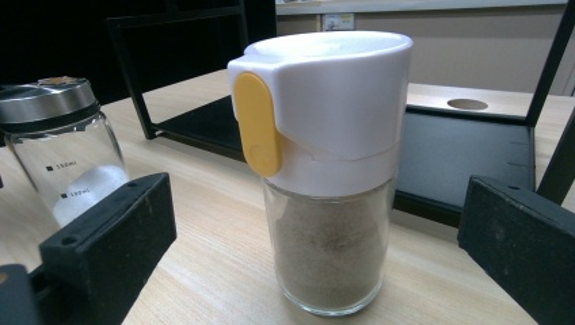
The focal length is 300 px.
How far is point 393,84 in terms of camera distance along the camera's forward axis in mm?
100

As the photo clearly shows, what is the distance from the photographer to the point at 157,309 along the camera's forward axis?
180 millimetres

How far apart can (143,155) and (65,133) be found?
0.559ft

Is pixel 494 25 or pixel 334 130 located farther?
pixel 494 25

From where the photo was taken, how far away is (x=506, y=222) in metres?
0.073

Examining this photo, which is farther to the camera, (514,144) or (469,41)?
(469,41)

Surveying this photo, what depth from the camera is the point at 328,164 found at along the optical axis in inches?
4.23

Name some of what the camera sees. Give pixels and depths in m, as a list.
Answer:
- shaker (332, 178): 0.111 m

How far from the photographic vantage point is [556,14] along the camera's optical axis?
121.2 cm

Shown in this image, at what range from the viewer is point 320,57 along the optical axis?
0.286 ft

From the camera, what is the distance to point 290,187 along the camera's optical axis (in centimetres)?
11.8

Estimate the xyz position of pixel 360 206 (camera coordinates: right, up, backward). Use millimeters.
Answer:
(30, -18, -122)

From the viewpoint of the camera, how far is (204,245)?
0.735 ft

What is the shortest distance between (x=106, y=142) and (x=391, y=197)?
213 millimetres

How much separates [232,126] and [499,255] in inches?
13.83

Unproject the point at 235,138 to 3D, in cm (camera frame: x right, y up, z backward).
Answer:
(-6.3, 2.9, -36.0)

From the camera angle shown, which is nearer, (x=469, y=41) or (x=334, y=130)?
(x=334, y=130)

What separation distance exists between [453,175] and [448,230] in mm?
65
